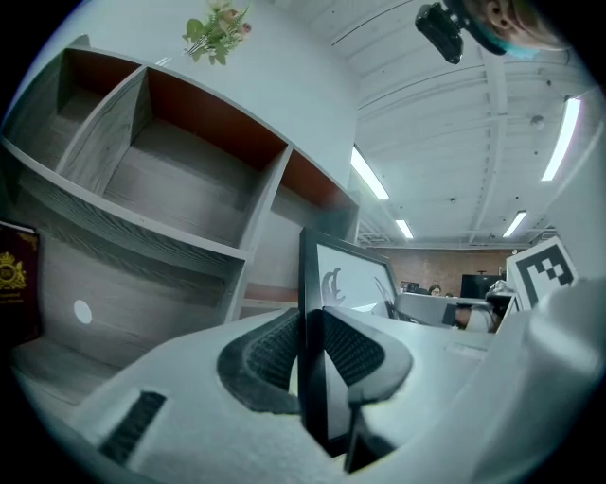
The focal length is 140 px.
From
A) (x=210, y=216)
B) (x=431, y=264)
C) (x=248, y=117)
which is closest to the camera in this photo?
(x=248, y=117)

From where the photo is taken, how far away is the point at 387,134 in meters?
1.444

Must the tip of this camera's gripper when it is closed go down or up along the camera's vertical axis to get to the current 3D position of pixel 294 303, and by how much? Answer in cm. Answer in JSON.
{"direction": "down", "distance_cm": 5.9}

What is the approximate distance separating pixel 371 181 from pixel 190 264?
2.175 metres

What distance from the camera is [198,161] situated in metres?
0.235

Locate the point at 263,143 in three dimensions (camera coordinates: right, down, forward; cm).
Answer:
(-8.2, -18.3, 23.4)

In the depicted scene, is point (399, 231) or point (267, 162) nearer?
point (267, 162)

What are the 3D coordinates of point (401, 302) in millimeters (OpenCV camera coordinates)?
(106, 70, 135)

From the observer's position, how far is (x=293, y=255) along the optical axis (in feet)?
1.292

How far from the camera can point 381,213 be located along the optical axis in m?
3.317

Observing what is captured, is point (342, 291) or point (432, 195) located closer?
point (342, 291)

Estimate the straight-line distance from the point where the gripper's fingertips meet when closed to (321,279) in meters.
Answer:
0.025

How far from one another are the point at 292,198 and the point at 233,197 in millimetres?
161

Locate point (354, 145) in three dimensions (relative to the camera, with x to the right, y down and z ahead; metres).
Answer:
(0.536, -1.070, 1.392)

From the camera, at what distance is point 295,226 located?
0.401 metres

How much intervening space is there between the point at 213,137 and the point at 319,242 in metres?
0.310

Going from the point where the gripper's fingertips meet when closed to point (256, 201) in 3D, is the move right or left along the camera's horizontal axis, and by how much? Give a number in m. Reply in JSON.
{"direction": "left", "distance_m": 0.099}

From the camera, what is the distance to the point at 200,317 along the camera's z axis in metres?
0.238

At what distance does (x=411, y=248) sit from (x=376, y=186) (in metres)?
3.403

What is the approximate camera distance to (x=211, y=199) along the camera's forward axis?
26.0cm

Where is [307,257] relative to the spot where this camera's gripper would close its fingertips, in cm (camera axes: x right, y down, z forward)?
(-0.8, -3.7, 2.0)

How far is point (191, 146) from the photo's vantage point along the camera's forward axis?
0.221 meters

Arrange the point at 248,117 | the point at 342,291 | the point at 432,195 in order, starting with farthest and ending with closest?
the point at 432,195 > the point at 248,117 > the point at 342,291

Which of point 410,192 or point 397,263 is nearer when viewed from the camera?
point 410,192

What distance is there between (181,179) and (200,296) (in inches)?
9.48

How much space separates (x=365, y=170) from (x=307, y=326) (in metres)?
2.007

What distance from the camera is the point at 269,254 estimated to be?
0.346 metres
